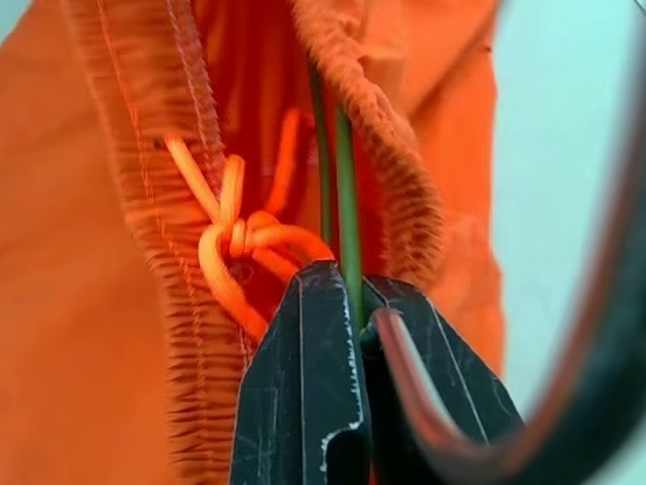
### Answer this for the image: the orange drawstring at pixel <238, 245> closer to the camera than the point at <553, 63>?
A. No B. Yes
B

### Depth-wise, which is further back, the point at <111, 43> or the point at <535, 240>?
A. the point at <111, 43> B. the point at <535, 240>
B

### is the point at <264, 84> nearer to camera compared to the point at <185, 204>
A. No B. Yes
A

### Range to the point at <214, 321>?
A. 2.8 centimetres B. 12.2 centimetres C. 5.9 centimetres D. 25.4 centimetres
B

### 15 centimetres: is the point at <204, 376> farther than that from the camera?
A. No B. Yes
A

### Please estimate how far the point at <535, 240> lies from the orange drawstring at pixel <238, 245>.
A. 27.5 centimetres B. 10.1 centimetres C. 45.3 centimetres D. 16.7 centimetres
D

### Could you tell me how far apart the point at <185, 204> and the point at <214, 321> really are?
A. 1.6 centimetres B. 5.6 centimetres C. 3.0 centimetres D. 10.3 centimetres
C

